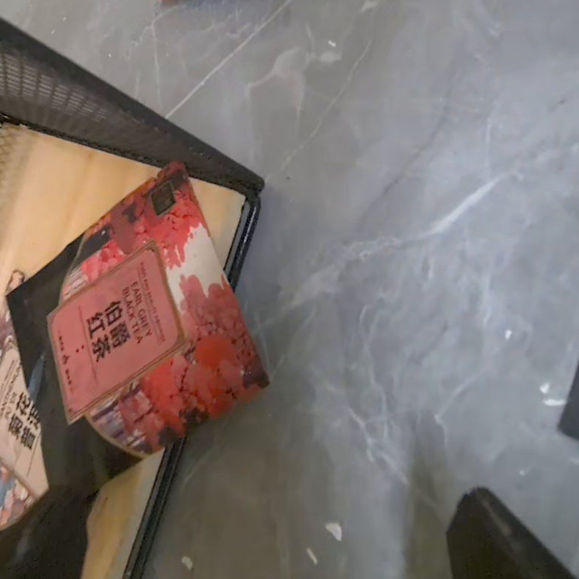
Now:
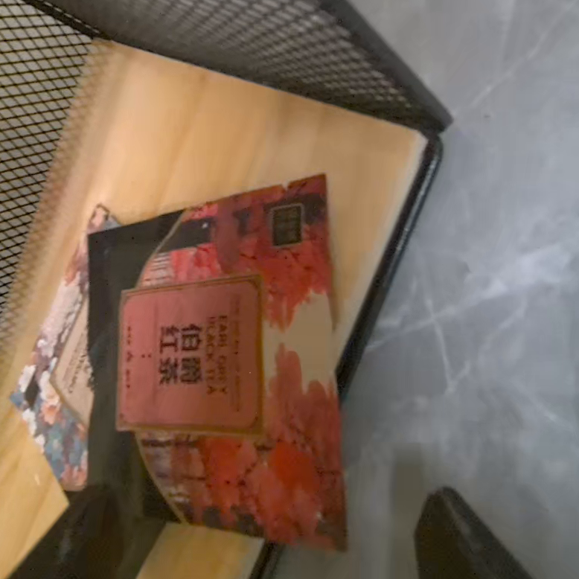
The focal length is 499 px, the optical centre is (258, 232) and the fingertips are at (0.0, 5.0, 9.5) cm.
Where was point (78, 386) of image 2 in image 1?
[0, 433]
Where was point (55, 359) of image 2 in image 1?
out of view
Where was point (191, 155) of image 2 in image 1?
[84, 208]
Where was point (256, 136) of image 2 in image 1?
[134, 181]
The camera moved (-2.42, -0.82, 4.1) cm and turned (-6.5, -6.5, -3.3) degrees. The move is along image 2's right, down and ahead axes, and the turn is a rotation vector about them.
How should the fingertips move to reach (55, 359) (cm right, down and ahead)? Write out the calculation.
Same point in image 1: out of view, so can't triangulate
Depth by eye ≈ 18.0 cm
Right of the camera ≈ -7.3 cm
Down from the camera ≈ 4.3 cm
Offset = (right, down, depth) - fingertips = (-7.3, 4.3, 18.0) - (0.0, 5.0, 9.5) = (-7.3, -0.7, 8.5) cm
Between the fingers? no
